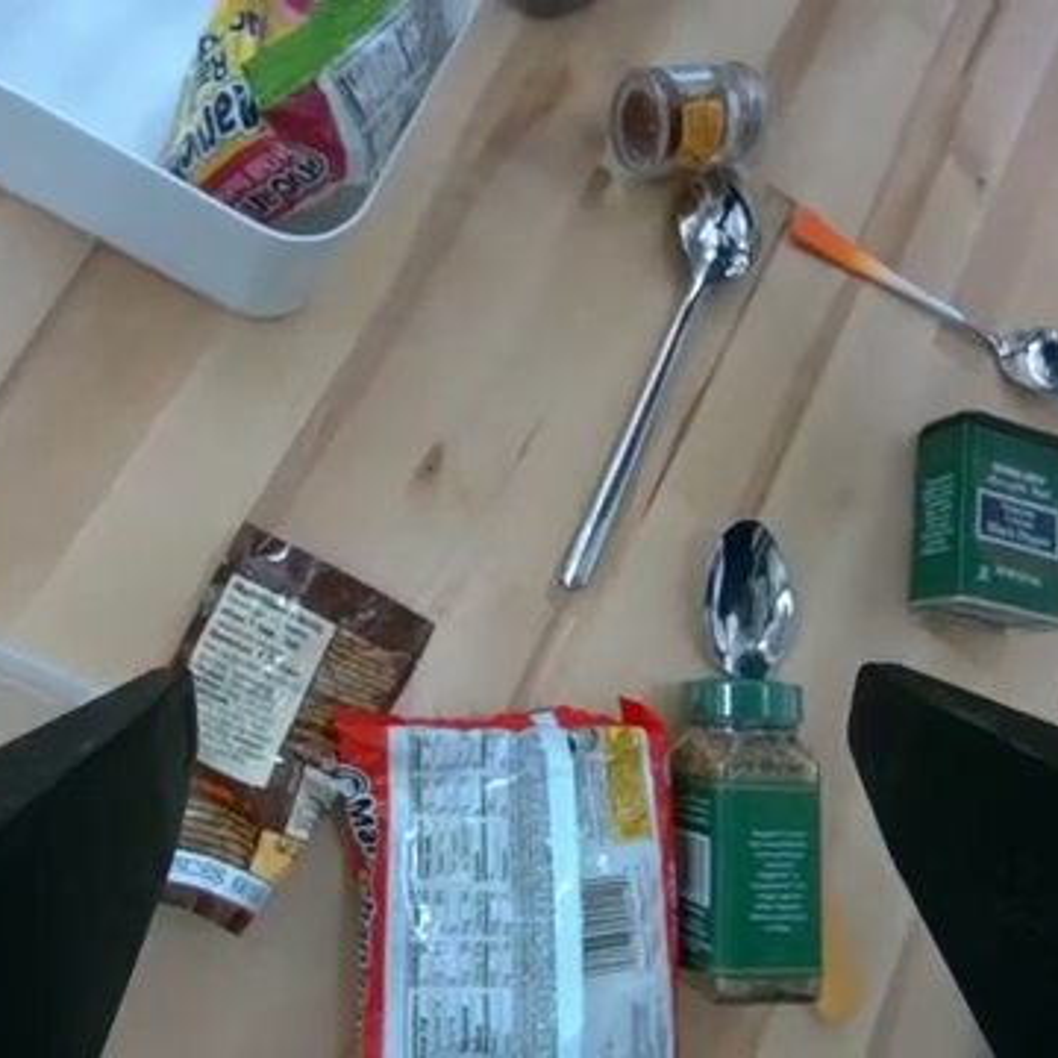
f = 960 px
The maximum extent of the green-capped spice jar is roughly 105 mm.
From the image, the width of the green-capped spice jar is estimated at 48 mm.
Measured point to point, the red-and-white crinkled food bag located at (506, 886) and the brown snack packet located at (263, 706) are 98 mm apart.
